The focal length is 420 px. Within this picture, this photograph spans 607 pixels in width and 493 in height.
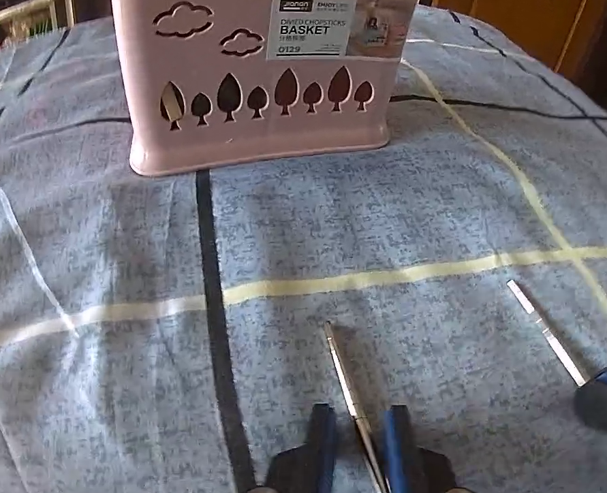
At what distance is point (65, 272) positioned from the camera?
0.511 feet

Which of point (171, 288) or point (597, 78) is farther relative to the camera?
point (597, 78)

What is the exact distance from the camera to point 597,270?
173 millimetres

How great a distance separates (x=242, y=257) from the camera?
16.5 cm

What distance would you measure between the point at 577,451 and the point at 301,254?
131mm

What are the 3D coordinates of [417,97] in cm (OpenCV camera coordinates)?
(7.8, -10.9, 28.1)

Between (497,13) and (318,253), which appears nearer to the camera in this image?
(318,253)

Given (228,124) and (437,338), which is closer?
(437,338)

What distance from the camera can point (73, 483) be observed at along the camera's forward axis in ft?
0.329

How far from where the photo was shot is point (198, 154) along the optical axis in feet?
0.680

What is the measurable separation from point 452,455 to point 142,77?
7.79 inches

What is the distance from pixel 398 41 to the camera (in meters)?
0.191

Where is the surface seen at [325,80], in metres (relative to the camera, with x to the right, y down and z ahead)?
(0.009, -0.084, 0.200)

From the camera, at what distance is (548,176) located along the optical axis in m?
0.224

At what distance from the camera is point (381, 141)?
9.04 inches

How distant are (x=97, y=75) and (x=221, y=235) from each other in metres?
0.227

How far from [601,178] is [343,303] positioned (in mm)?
220

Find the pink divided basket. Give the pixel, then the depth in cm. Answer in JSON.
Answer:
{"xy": [259, 56], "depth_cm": 18.1}
